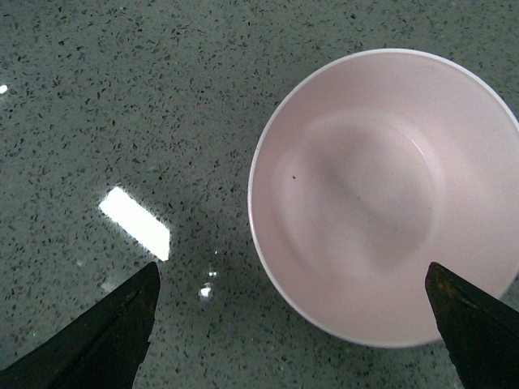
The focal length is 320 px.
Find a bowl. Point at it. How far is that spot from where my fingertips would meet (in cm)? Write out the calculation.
Where the fingertips would meet: pixel (285, 270), depth ≈ 10.0 cm
Bowl: pixel (384, 170), depth ≈ 17.4 cm
Forward = object depth - fingertip depth = 17.4 - 10.0 = 7.4 cm
Right of the fingertips ≈ 6.0 cm
Down from the fingertips ≈ -3.8 cm
Straight-line distance = √(forward² + right² + down²) = √(7.4² + 6.0² + (-3.8)²) = 10.3 cm
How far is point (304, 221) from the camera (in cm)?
17.1
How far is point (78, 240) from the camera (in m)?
0.165
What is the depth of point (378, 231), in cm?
17.3
